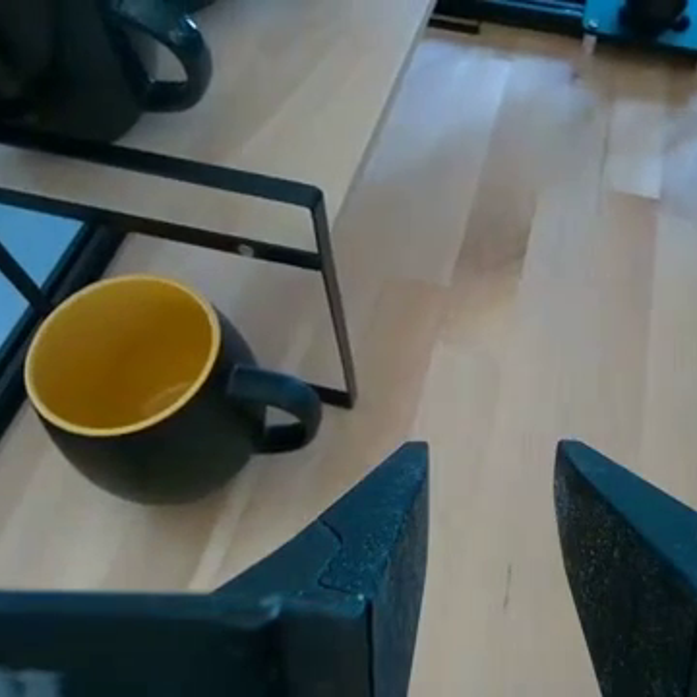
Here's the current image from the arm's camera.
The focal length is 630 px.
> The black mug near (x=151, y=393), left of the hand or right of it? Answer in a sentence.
For the black mug near (x=151, y=393), it's left.
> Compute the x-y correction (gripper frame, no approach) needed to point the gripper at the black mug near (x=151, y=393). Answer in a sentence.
Go 165 mm to the left and 83 mm down.
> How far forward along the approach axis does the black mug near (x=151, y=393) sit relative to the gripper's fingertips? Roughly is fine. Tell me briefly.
220 mm along the approach axis.
